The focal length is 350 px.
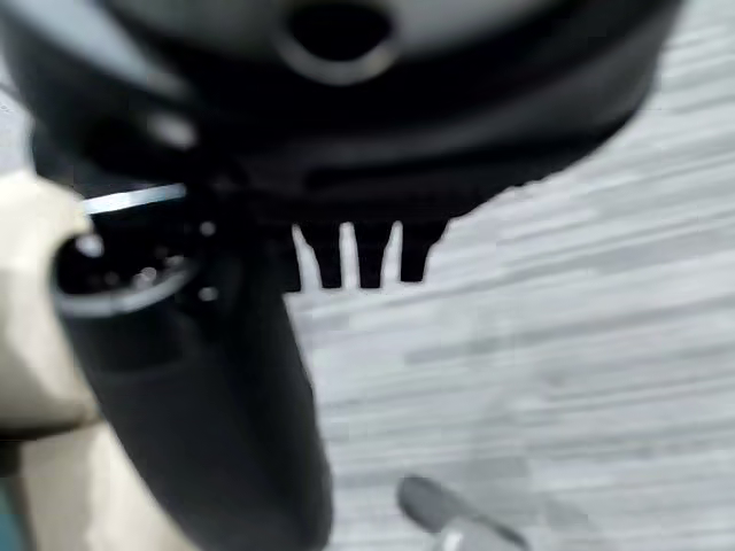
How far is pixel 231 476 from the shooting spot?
0.061 m

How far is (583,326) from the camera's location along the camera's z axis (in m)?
0.624

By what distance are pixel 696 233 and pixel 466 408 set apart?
0.523 m

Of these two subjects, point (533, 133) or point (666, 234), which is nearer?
point (533, 133)

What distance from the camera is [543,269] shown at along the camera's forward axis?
0.684m

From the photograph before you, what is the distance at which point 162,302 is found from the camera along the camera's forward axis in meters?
0.045

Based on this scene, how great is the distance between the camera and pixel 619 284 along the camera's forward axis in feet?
2.078

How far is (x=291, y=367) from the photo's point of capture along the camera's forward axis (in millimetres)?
63

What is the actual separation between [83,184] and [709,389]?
77.0cm

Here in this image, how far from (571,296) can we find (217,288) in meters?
0.724

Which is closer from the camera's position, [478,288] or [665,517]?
[665,517]

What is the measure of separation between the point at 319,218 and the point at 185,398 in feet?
0.139

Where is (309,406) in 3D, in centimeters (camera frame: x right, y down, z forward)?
(-1.2, 2.4, 7.0)

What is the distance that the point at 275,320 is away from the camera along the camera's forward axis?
2.28 inches

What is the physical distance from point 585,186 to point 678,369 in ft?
1.255

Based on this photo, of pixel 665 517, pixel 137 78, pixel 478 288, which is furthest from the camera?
pixel 478 288

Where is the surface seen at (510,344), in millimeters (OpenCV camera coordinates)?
(269, 108, 649)

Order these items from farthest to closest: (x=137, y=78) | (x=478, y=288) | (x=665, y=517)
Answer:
(x=478, y=288), (x=665, y=517), (x=137, y=78)

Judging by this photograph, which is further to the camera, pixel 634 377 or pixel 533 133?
pixel 634 377

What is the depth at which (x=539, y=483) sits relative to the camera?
0.557 m

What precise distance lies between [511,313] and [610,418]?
225 millimetres

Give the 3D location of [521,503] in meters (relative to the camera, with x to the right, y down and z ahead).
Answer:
(0.248, 0.345, 0.554)

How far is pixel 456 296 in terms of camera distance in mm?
718
